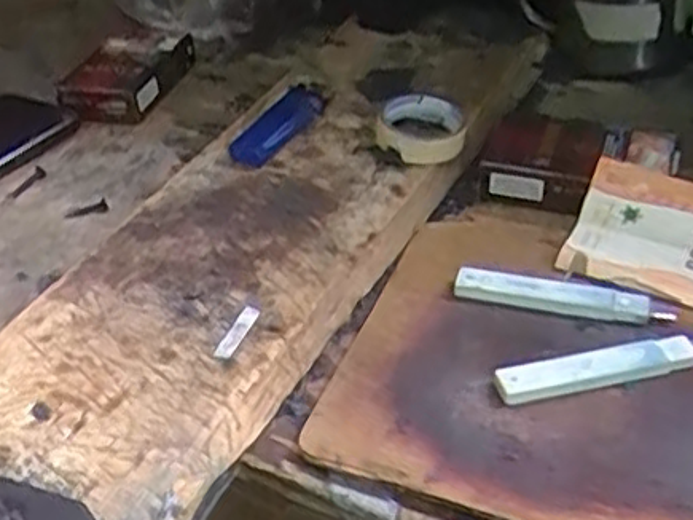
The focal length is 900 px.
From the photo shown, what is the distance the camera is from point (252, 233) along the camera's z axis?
0.438 metres

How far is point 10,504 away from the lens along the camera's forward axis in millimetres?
305

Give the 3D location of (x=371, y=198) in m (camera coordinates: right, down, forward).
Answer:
(0.013, -0.031, 0.454)

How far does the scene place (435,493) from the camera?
1.093 feet

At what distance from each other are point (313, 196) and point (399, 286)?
0.233ft

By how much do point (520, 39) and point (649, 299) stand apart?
26.4 cm

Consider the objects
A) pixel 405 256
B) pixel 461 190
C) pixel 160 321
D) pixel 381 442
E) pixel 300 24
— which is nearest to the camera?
pixel 381 442

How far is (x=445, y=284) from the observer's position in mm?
425

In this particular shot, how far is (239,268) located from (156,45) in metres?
0.248

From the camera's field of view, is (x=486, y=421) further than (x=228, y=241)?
No

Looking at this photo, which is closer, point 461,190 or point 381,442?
point 381,442

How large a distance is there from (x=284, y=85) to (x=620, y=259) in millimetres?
234

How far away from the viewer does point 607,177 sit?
17.78 inches

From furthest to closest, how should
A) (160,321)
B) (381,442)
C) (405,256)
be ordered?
(405,256) > (160,321) > (381,442)

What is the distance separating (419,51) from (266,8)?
11.0cm

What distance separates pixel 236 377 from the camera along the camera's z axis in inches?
14.20

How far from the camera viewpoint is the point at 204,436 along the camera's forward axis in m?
0.340

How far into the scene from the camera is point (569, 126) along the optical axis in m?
0.515

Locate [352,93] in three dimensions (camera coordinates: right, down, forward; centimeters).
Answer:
(0.4, -10.0, 54.2)

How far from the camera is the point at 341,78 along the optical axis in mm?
551

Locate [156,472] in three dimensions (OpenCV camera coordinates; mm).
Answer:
(-69, 78, 327)

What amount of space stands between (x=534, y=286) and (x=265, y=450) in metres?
0.143
